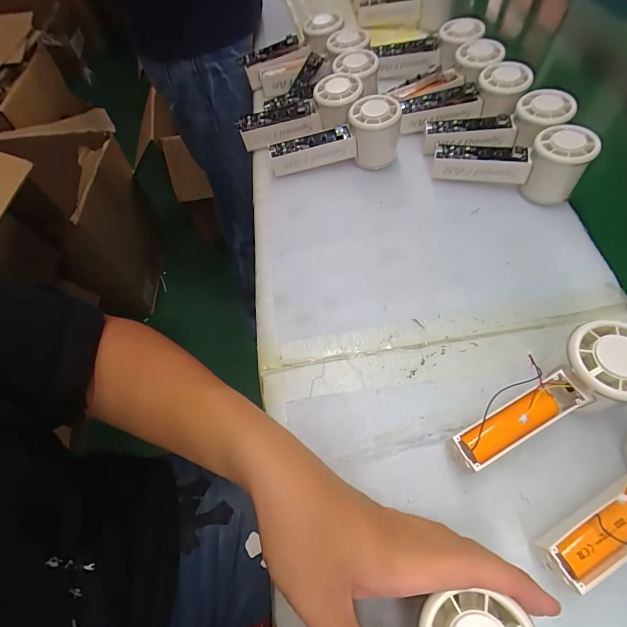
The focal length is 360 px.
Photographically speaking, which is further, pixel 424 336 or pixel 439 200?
pixel 439 200

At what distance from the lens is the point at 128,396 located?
281 millimetres

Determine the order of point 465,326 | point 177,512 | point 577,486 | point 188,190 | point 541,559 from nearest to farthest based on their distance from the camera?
point 541,559 < point 577,486 < point 465,326 < point 177,512 < point 188,190

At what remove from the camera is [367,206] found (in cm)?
39.8

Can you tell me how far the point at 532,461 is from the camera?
10.57 inches

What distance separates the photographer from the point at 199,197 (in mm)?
1064

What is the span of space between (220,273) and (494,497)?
1.057 m

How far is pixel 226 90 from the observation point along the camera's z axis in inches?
23.79

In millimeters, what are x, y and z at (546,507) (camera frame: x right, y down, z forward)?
(163, 135, 251)

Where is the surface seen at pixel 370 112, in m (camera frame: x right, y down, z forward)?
(0.062, -0.219, 0.392)

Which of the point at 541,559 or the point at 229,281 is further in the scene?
the point at 229,281

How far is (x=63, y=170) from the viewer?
1.108 meters

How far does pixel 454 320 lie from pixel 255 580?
1.137 feet

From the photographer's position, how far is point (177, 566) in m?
0.377

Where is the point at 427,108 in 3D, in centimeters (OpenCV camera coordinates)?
(13.9, -25.1, 44.0)

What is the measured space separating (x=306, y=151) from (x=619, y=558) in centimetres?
42.6

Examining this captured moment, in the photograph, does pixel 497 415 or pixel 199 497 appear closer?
pixel 497 415

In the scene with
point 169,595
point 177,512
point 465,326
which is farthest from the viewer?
point 177,512

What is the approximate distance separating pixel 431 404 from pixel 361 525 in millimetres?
127

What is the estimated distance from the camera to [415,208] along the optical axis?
39.8 cm

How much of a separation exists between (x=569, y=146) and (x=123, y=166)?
3.715 ft

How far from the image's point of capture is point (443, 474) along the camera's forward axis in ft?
0.877
